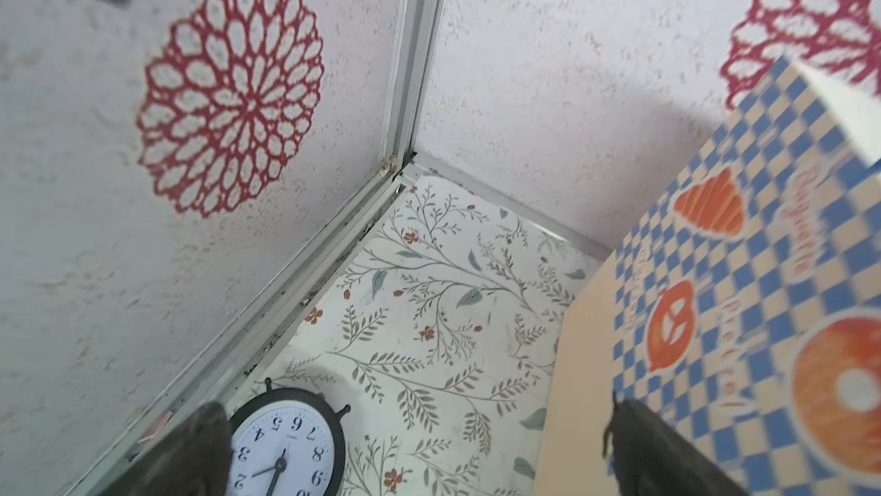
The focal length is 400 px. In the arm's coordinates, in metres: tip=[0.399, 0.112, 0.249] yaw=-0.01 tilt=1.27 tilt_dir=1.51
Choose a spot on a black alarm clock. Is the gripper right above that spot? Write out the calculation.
Black alarm clock: at (288, 446)
Going straight down, the gripper lands: below the image
Error right in the image ~ -0.054 m
Error up in the image ~ 0.054 m
Image right, in the arm's axes = (cos(yaw), sin(yaw)) = (cos(-0.01), sin(-0.01)) = (1.000, -0.010)
Image up, in the arm's axes = (-sin(yaw), cos(yaw)) = (0.010, 1.000)
Move = error right * image right + error up * image up = -0.054 * (1.000, -0.010) + 0.054 * (0.010, 1.000) = (-0.053, 0.055) m
Goal = tip + move = (0.399, 0.112) + (-0.053, 0.055) = (0.346, 0.167) m
Distance to move = sqrt((-0.053)**2 + 0.055**2) = 0.076 m
Lined up (within 0.02 m)? 0.076 >= 0.02, so no
